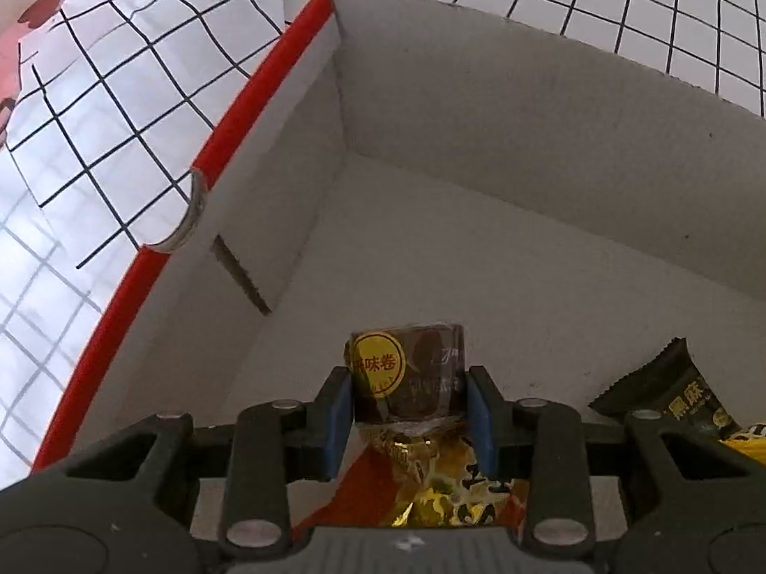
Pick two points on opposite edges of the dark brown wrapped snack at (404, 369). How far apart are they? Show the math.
Real size ≈ 2.5 cm
Edge pixels: (403, 326), (407, 424)
Size in the image = sqrt((407 - 403)^2 + (424 - 326)^2) = 98 px
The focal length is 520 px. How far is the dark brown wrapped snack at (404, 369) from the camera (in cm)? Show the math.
Distance = focal length * real size / size in the image = 520 * 2.5 / 98 = 13.3 cm
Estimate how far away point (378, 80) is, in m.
0.22
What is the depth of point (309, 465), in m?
0.09
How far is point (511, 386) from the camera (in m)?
0.23
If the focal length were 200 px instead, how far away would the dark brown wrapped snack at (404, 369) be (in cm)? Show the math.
Distance = focal length * real size / size in the image = 200 * 2.5 / 98 = 5.1 cm
